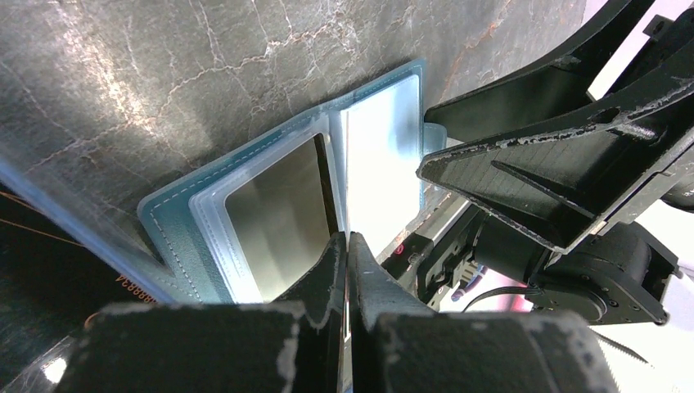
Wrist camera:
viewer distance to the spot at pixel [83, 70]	91mm
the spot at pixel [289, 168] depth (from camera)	148mm
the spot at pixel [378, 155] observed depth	191mm
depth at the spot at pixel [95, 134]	98mm
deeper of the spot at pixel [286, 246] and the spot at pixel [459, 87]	the spot at pixel [459, 87]
